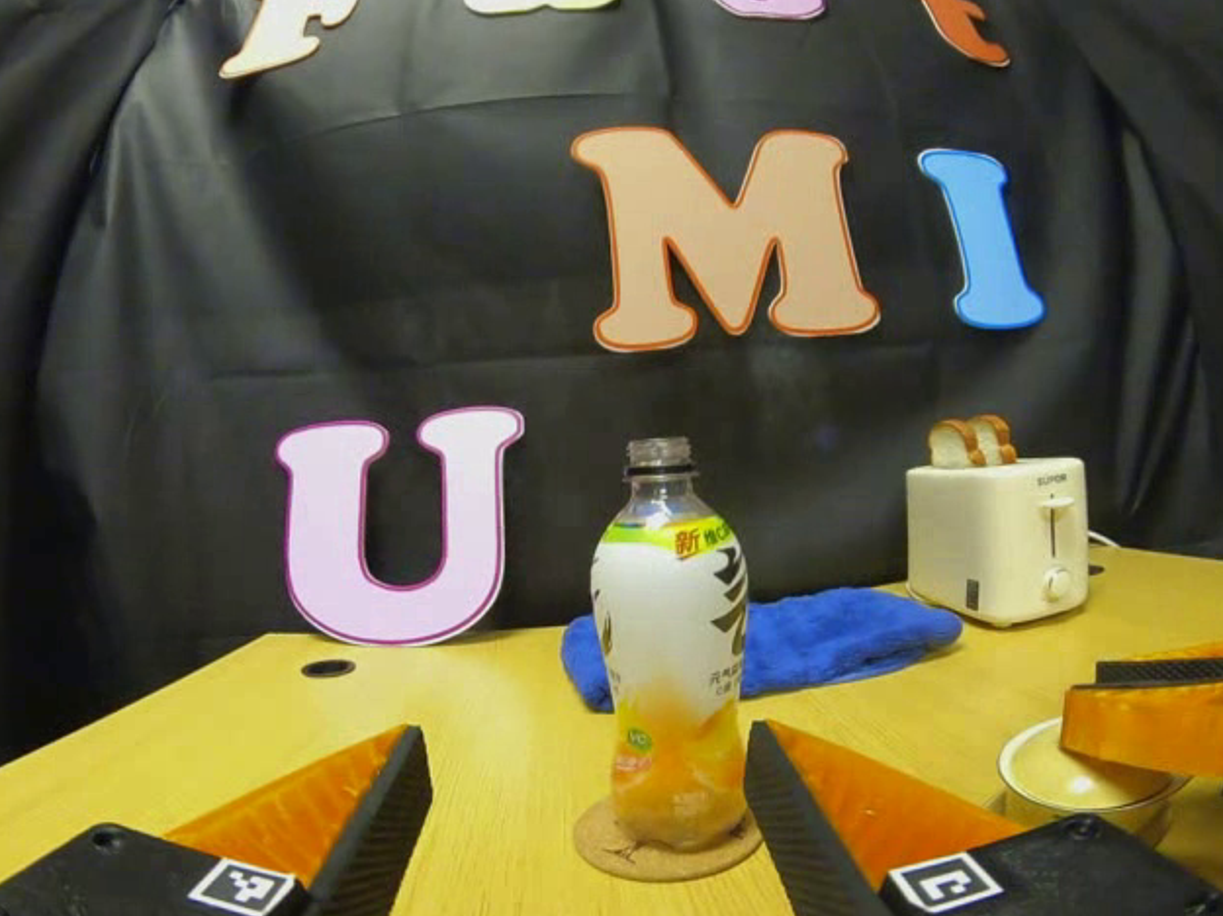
Swinging the camera left or right would put the white toaster farther from the centre of view. Which is it? Answer: Left
To find the white toaster in a copy of this photo flipped top-to-bottom, should you look on the left or right? Answer: Right
After the wrist spins the camera 180 degrees about its viewing axis, where does the blue cloth seen at (828, 637) appear, right or left? Answer: Left
Which side of centre, left or right, is the only one the part of the blue cloth seen at (828, 637) is absent from? Answer: Left
